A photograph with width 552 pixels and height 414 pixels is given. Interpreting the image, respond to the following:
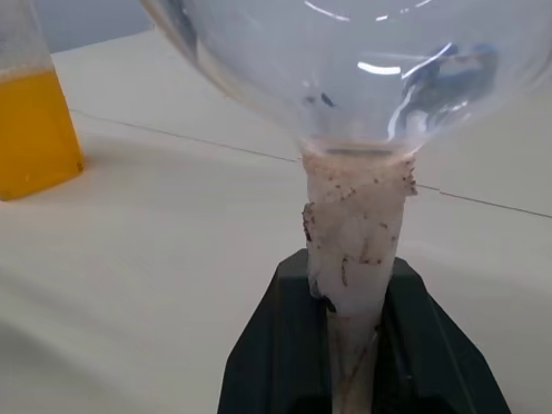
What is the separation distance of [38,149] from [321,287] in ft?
0.789

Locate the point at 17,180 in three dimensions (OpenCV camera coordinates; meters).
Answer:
(-0.148, -0.015, 0.255)

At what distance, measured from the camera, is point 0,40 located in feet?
0.724

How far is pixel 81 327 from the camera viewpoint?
15.7 centimetres

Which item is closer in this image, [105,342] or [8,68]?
[105,342]

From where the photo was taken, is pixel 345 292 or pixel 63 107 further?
pixel 63 107

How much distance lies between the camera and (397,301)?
0.223ft

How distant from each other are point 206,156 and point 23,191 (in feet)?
0.354

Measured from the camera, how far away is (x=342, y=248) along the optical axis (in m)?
0.065

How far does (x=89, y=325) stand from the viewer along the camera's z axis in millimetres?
158

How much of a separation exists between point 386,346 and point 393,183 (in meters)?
0.025

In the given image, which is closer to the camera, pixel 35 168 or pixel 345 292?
pixel 345 292

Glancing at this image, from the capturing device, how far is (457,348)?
0.061 metres

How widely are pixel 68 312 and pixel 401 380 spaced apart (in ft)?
0.470

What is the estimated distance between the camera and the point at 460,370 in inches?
2.34

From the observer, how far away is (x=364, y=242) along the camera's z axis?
65 mm

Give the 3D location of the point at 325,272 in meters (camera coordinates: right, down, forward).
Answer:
(0.008, 0.010, 0.066)

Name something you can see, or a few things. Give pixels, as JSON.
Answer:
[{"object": "orange drink", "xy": [9, 131]}]
